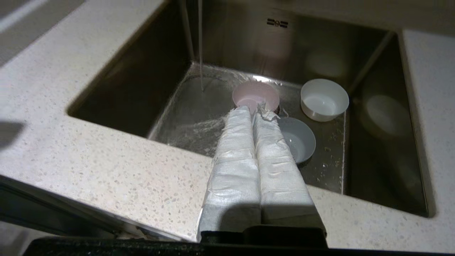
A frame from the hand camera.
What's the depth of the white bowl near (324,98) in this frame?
60.1 centimetres
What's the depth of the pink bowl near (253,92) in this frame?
62.3 centimetres
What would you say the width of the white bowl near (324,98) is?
11.4 centimetres
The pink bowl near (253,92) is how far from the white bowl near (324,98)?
18.8 centimetres
